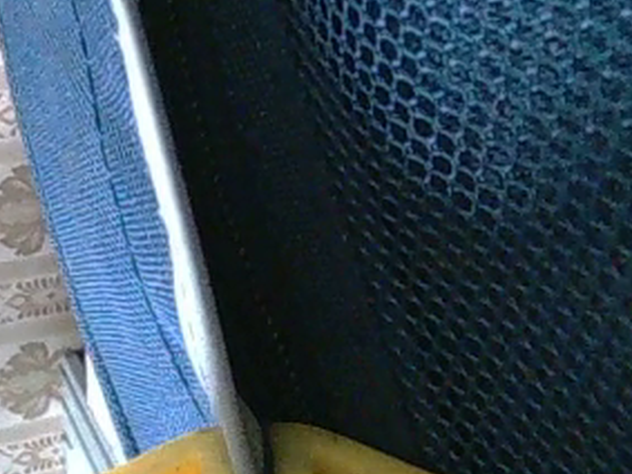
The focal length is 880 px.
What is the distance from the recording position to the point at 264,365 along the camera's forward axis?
0.328ft

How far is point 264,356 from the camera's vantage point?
100 millimetres

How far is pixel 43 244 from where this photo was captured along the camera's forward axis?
0.606m

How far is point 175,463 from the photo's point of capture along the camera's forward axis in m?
0.083

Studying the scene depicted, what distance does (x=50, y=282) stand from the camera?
62.3cm

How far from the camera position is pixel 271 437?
8.9cm
